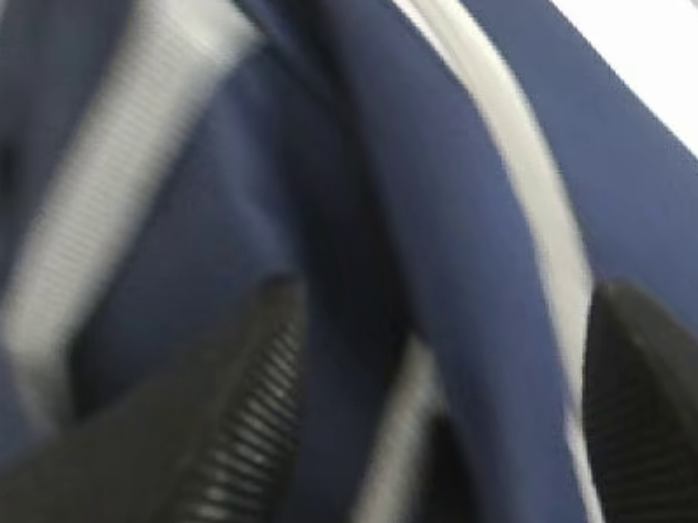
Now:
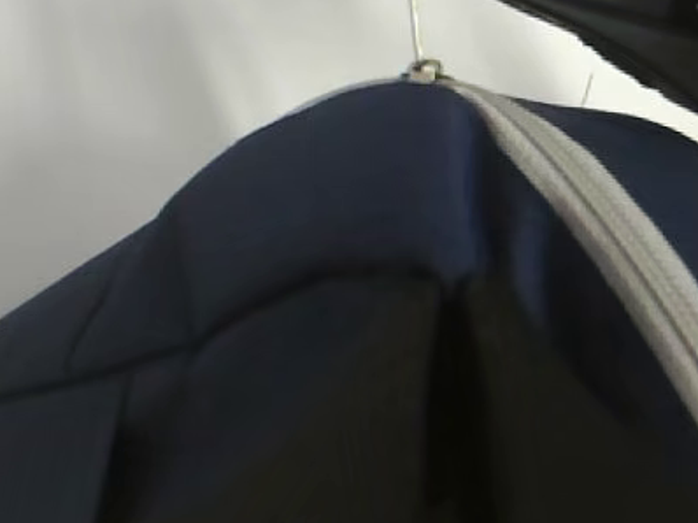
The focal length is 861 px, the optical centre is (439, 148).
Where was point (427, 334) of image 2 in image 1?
on the gripper
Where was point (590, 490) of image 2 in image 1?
on the gripper
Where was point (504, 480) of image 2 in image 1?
on the gripper
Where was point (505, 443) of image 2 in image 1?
on the gripper
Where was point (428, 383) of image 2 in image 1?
on the gripper
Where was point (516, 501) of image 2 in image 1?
on the gripper
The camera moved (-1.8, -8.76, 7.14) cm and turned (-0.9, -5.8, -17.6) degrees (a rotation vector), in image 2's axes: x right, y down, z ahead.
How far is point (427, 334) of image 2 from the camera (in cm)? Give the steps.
Match in image 1: it moves with the camera, so can't triangulate
Estimated depth ≈ 9.7 cm
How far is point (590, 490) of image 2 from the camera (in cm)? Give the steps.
Match in image 1: it moves with the camera, so can't triangulate
Estimated depth ≈ 6.8 cm
